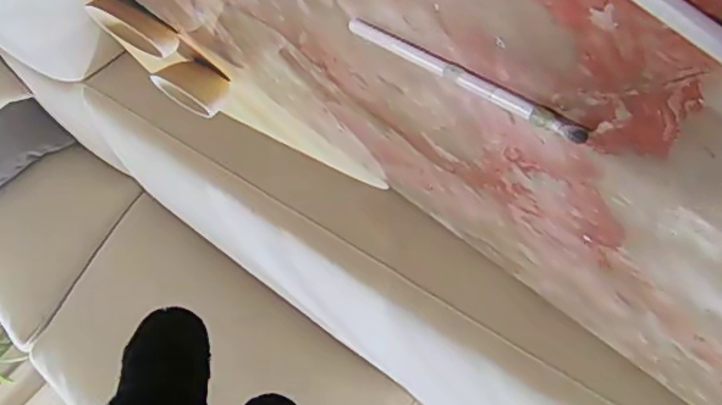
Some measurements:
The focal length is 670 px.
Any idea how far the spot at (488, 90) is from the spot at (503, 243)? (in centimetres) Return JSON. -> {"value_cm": 21.2}
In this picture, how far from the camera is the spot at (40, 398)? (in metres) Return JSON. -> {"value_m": 0.612}
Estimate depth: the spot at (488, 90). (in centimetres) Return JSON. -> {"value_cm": 34.3}
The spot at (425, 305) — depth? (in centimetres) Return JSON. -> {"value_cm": 58.6}
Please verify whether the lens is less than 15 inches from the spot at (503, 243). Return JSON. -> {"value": false}
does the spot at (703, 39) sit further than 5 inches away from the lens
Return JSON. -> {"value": true}
